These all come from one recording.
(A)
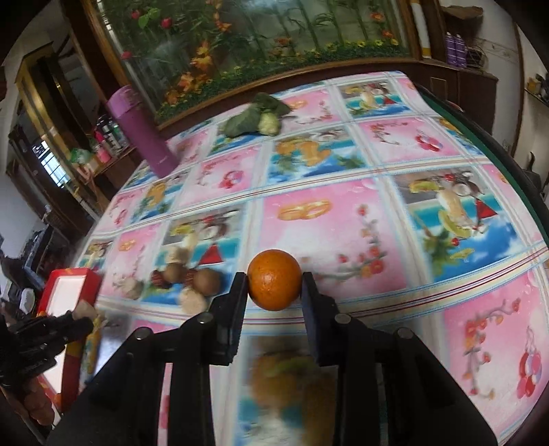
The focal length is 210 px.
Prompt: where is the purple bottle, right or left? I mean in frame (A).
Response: left

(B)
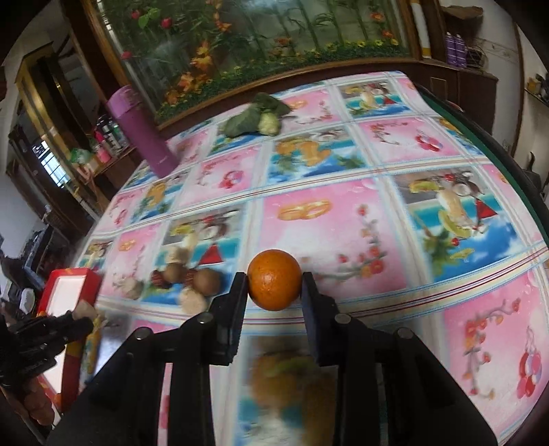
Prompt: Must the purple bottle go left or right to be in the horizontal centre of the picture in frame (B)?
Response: right

